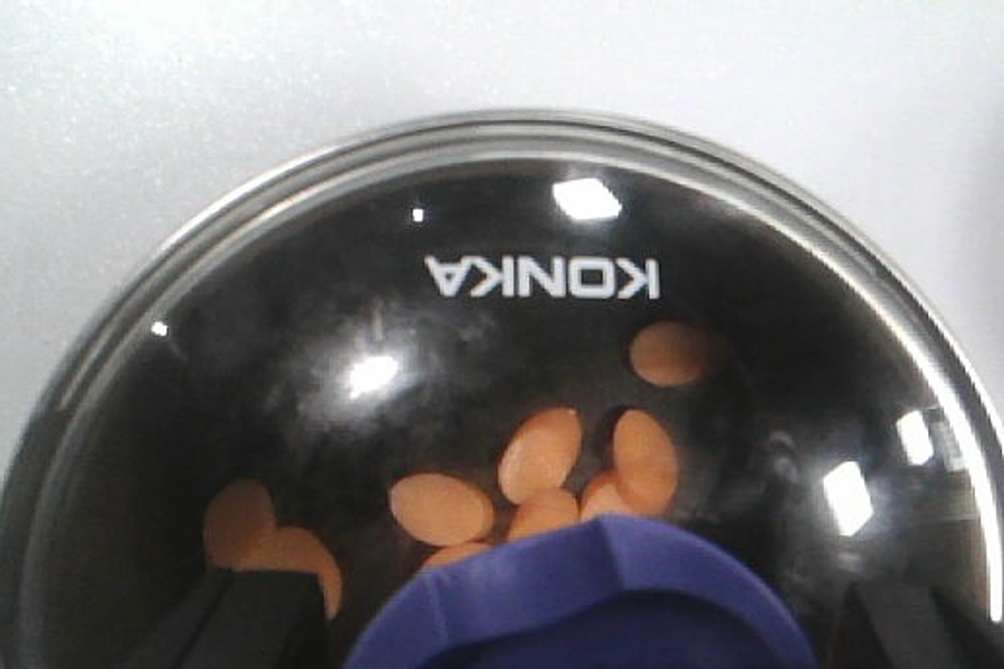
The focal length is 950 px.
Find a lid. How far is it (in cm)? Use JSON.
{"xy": [371, 324], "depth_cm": 23.2}
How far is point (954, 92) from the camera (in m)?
0.257
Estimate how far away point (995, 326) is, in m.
0.263
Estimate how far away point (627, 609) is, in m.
0.092
